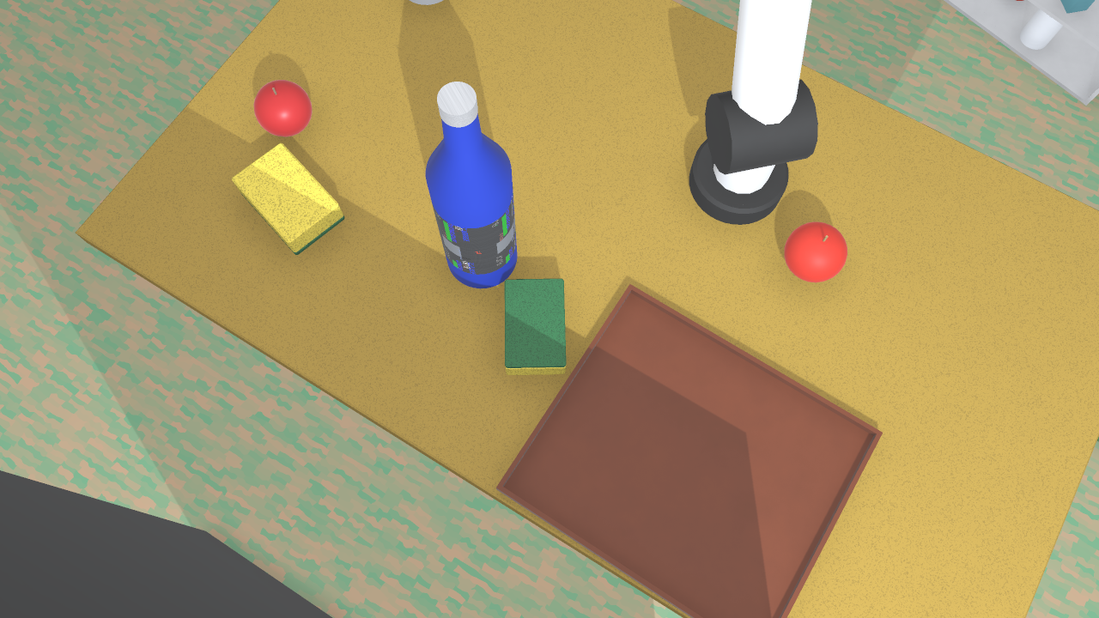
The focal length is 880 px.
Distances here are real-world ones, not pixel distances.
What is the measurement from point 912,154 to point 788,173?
0.528ft

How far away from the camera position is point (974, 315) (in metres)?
0.936

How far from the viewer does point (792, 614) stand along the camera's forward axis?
83.2cm

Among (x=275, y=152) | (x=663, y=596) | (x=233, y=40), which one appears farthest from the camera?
(x=233, y=40)

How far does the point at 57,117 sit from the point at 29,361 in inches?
23.29

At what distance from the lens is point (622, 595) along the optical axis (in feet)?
5.562

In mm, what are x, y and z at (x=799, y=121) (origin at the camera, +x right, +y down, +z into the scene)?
(237, -178, 839)

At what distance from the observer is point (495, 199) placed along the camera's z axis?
2.526ft

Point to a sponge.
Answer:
(535, 327)

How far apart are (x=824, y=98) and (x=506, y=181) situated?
458mm

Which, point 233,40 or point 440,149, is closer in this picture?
point 440,149

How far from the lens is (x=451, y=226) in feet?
2.649

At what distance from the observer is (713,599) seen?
2.735ft

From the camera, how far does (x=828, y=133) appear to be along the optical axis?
1011mm

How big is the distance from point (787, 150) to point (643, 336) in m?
0.235

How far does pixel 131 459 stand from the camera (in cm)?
177.7

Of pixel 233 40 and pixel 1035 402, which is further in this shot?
pixel 233 40

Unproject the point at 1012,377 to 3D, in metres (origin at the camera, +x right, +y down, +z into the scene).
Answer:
(0.478, 0.070, 0.913)
